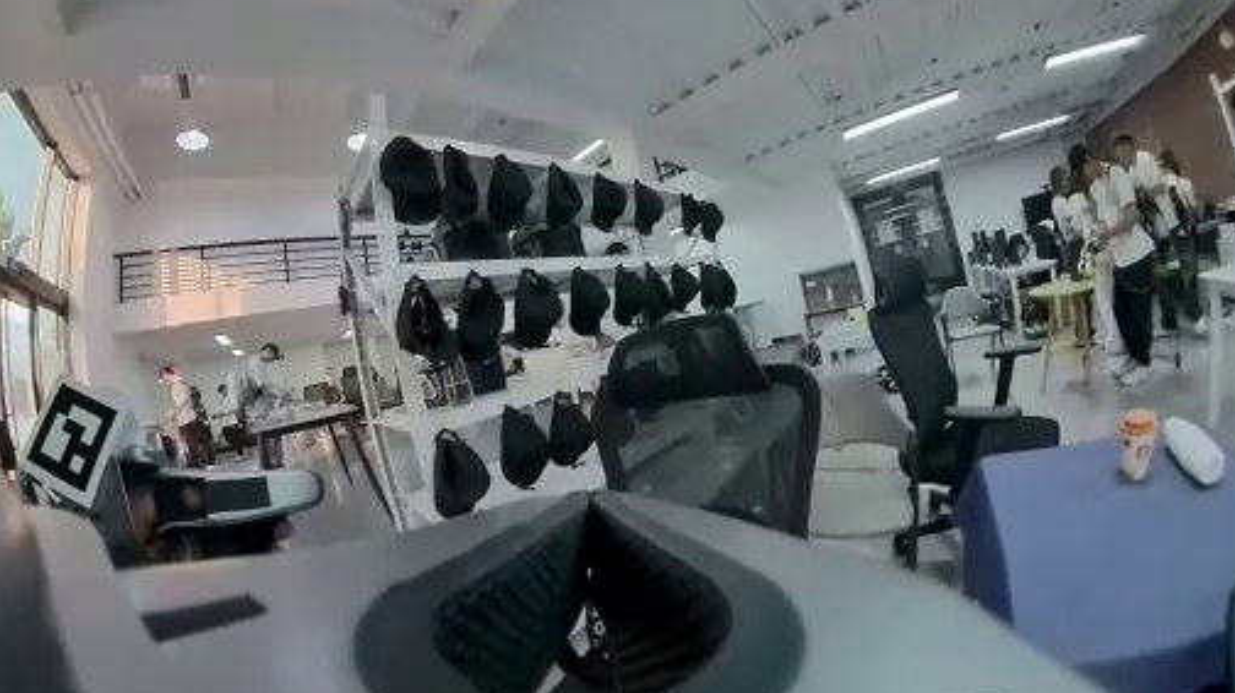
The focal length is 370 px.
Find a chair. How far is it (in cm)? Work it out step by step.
Position in the image: (709, 407)
Edge pixels: (599, 383), (817, 438)
Apparent span = sqrt((817 - 599)^2 + (438 - 383)^2) = 225 px
Physical span: about 48.5 cm
Depth = focal length * physical span / apparent span = 370 * 48.5 / 225 = 79.8 cm
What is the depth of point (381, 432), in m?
1.341
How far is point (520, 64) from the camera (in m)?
2.150
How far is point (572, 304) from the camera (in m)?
1.358
